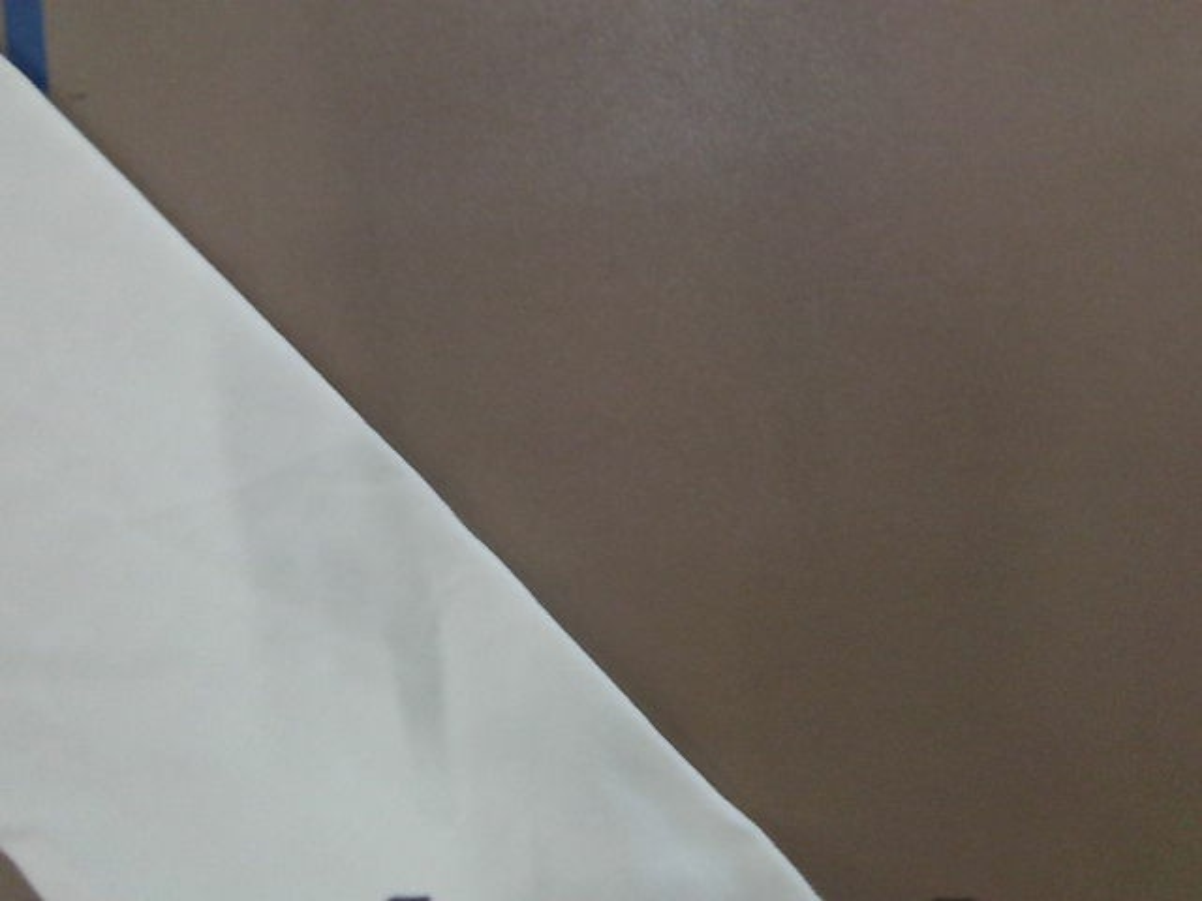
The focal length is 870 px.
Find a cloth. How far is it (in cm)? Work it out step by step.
Pixel: (282, 686)
Opposite edges: (12, 857), (414, 471)
Apparent size = sqrt((414 - 12)^2 + (857 - 471)^2) = 557 px
Real size ≈ 13.1 cm
Distance from the camera = focal length * real size / apparent size = 870 * 13.1 / 557 = 20.5 cm
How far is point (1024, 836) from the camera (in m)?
0.177
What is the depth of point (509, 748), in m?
0.188
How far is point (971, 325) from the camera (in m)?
0.181
